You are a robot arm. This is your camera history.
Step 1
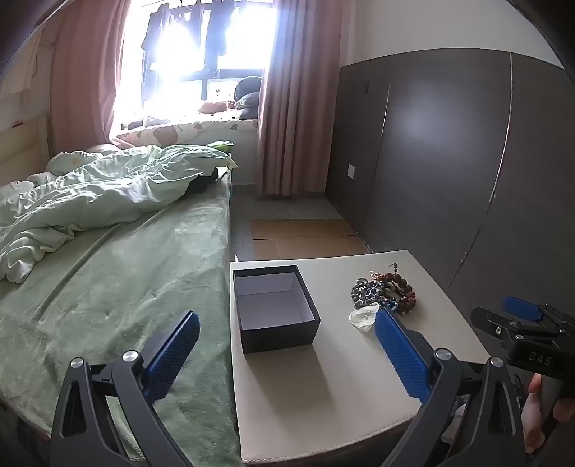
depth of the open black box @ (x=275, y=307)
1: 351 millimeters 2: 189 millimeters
1: 351 millimeters
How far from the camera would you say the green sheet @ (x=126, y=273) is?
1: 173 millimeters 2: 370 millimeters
2: 370 millimeters
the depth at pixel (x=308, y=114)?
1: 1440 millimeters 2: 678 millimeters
1: 1440 millimeters
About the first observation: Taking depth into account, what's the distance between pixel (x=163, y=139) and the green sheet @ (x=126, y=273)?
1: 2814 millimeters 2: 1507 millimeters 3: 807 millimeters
2: 1507 millimeters
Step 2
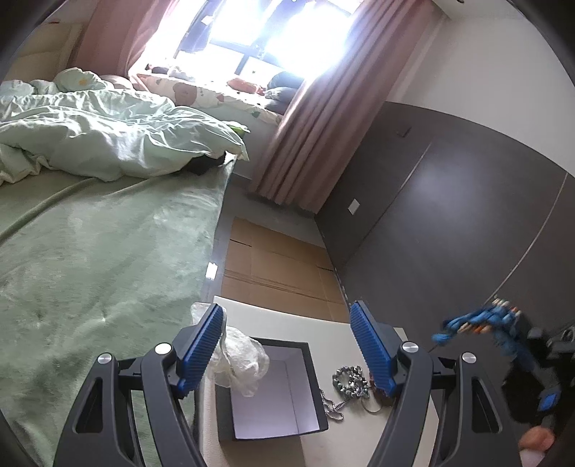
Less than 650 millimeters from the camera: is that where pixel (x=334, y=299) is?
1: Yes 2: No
2: No
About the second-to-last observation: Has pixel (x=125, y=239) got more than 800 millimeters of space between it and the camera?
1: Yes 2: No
2: No
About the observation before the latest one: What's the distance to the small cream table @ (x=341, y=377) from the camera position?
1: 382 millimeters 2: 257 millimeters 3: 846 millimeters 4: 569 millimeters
2: 257 millimeters
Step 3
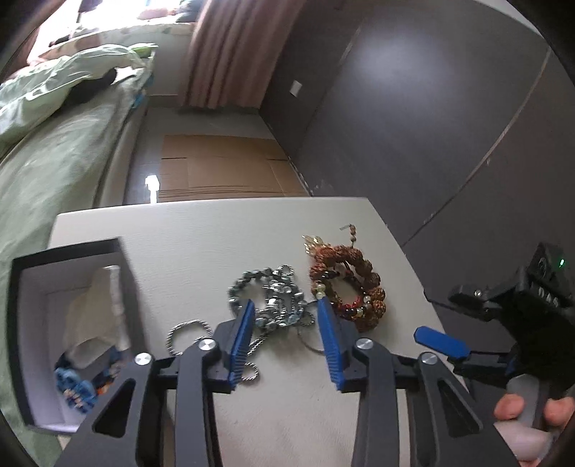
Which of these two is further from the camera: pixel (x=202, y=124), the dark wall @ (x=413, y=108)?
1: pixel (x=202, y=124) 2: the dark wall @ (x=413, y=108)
1: pixel (x=202, y=124)
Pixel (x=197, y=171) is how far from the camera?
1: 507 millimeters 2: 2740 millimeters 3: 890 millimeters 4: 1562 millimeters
3: 890 millimeters
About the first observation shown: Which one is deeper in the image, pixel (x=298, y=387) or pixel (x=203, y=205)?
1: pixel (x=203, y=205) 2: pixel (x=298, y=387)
1: pixel (x=203, y=205)
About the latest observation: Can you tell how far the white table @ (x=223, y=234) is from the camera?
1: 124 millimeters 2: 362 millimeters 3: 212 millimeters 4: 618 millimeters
3: 212 millimeters
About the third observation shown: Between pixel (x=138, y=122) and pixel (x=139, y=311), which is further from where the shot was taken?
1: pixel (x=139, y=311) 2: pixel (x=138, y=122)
2: pixel (x=138, y=122)
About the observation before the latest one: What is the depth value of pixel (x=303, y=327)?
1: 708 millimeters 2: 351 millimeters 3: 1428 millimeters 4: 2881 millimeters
2: 351 millimeters
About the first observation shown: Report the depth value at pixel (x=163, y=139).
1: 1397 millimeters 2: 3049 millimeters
1: 1397 millimeters
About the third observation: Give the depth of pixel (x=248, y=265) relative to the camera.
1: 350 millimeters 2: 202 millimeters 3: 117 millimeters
2: 202 millimeters
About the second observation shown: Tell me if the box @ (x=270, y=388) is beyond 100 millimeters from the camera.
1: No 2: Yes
2: Yes
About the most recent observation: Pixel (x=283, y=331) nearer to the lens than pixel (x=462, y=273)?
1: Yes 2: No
1: Yes
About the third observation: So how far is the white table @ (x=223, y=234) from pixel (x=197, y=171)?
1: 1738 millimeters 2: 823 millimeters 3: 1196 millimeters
2: 823 millimeters
